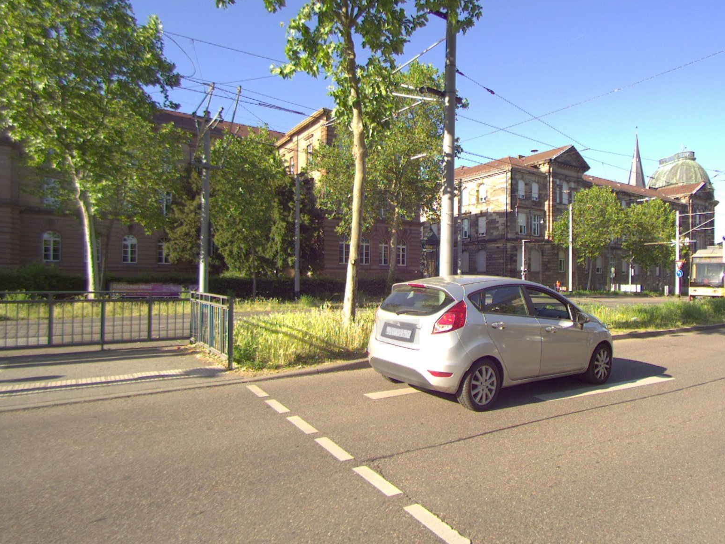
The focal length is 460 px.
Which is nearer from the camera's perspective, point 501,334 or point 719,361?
point 501,334

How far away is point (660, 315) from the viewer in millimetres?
14642

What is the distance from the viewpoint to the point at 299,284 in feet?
103

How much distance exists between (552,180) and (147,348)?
61.0m

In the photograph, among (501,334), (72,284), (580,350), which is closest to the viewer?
(501,334)

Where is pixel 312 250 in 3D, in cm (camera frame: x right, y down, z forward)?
(-455, -199, 4388)

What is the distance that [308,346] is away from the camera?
7683mm

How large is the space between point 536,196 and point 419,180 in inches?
1309

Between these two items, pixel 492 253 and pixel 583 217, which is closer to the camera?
pixel 583 217

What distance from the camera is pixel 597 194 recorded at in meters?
53.5

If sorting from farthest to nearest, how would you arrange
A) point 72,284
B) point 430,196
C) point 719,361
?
point 430,196, point 72,284, point 719,361

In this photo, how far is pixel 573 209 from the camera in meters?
54.3

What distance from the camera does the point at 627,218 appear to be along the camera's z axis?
5917 cm

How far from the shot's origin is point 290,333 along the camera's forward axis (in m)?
7.55

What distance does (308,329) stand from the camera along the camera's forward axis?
783 cm

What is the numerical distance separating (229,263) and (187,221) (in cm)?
816

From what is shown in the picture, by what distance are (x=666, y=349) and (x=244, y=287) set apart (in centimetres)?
2466

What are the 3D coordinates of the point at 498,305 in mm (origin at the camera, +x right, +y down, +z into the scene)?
(1726, 403, 5722)

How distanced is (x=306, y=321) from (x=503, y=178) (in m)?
54.2

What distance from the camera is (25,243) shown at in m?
44.2

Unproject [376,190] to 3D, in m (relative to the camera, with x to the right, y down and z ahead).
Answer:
(1.12, -6.02, 35.86)

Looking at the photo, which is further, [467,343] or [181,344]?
[181,344]

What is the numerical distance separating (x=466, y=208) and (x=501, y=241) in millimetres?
8343
